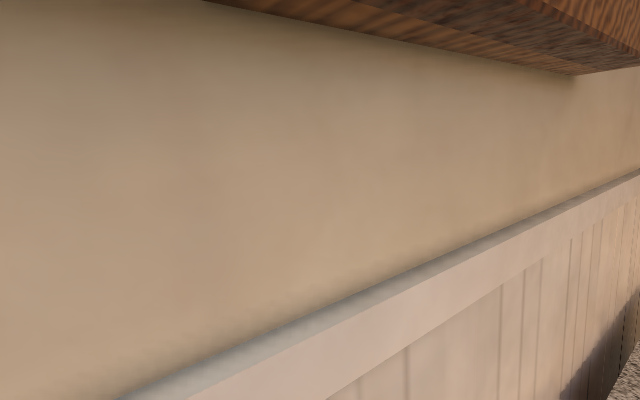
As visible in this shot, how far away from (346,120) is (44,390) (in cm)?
45.4

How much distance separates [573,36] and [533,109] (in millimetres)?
344

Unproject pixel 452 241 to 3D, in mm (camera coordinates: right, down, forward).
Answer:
(281, 88, 722)

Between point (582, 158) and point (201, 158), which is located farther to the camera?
point (582, 158)

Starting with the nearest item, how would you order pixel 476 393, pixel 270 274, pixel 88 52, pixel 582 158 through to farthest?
pixel 88 52 < pixel 270 274 < pixel 476 393 < pixel 582 158

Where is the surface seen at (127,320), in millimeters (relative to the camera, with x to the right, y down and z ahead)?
(-196, 123, 347)

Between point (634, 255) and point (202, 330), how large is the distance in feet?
7.43

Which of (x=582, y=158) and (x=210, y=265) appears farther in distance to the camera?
(x=582, y=158)

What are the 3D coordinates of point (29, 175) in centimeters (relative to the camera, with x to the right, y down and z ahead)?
(-24.6, -2.1, 28.8)

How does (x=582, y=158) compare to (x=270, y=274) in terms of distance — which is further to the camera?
(x=582, y=158)

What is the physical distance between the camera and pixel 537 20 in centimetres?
49.4

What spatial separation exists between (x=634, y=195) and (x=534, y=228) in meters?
1.17

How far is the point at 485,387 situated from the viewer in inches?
31.59

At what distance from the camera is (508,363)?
874mm

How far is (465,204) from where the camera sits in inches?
29.12

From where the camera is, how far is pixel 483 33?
21.41 inches

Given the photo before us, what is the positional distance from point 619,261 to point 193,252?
194.8 centimetres

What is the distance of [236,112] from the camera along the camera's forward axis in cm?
39.7

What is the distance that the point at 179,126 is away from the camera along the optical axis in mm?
359

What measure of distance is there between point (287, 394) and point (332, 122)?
1.189 feet

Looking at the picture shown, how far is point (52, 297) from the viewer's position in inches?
12.07

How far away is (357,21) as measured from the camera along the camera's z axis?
453 millimetres

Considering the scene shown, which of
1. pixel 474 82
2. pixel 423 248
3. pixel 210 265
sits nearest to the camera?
pixel 210 265
